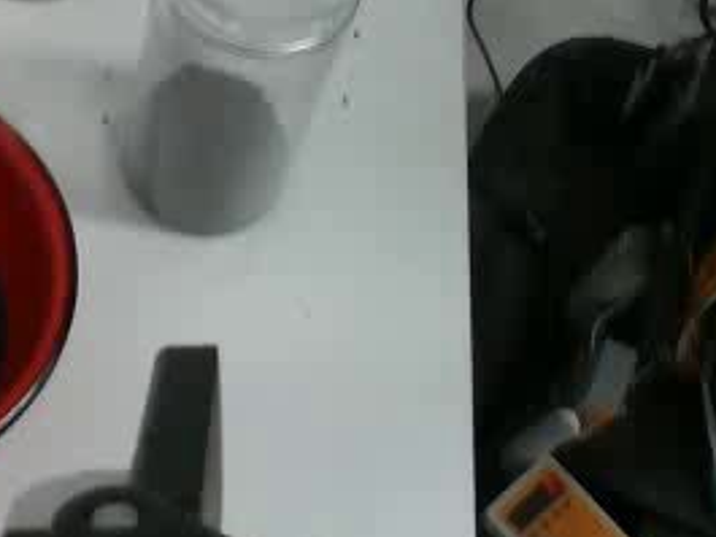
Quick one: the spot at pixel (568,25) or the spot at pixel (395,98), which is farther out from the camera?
the spot at pixel (568,25)
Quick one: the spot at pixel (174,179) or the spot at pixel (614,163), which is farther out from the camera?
the spot at pixel (614,163)
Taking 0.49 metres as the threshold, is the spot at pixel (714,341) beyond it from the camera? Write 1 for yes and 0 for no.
1
